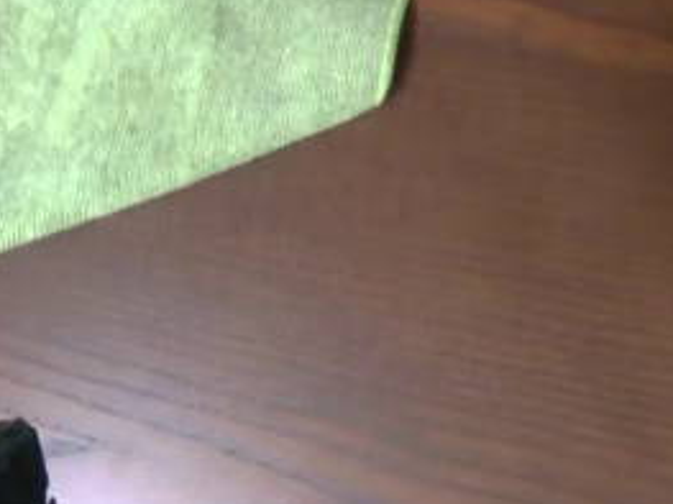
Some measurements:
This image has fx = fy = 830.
<question>Please estimate how far the point at (x=630, y=454) lies from the point at (x=359, y=362). Measure in metres. Round it. Answer in JSON.</question>
<answer>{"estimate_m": 0.10}</answer>
<question>the camera and the point at (x=630, y=454) less than 0.7 m apart? Answer in JSON.</question>
<answer>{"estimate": true}</answer>
<question>So how far away from us is the point at (x=349, y=1) in this picture in metres? Round it. Answer in JSON.</question>
<answer>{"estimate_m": 0.32}</answer>
<question>Please compute the straight-line distance between the point at (x=648, y=234) and the point at (x=474, y=252). Measure in metres. Round it. Answer in JSON.</question>
<answer>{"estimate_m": 0.07}</answer>
